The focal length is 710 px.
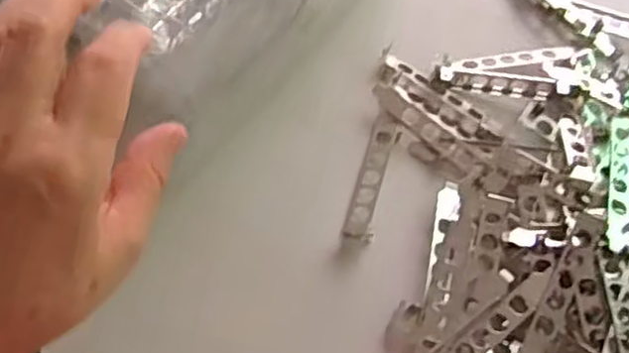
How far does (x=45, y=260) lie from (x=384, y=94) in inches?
12.67

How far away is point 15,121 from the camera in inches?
10.56

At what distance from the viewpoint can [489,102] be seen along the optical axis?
0.556m

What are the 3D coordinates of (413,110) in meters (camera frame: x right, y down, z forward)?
(0.074, -0.049, 0.530)

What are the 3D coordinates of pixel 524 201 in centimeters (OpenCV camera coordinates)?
(14.9, 1.8, 50.1)

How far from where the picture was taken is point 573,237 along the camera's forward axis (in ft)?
1.578

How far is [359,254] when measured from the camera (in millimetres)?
491

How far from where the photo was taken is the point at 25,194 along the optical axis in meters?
0.261

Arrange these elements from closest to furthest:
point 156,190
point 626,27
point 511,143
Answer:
point 156,190, point 511,143, point 626,27

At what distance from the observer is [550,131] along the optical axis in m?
0.529

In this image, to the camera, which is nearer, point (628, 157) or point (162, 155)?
point (162, 155)

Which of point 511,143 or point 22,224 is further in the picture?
point 511,143

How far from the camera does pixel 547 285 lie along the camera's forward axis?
1.528 ft

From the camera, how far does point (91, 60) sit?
0.278 meters

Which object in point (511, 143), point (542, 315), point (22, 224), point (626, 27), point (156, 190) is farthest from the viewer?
point (626, 27)

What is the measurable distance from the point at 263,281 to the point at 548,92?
0.263m

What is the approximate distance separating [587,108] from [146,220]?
38.1 cm

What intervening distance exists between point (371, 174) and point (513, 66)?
151 millimetres

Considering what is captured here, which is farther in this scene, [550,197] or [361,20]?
[361,20]

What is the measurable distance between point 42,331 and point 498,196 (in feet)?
1.089

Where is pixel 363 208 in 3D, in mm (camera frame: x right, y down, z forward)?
(35, 23, 502)

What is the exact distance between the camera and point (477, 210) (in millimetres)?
495

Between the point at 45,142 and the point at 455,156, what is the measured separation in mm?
330
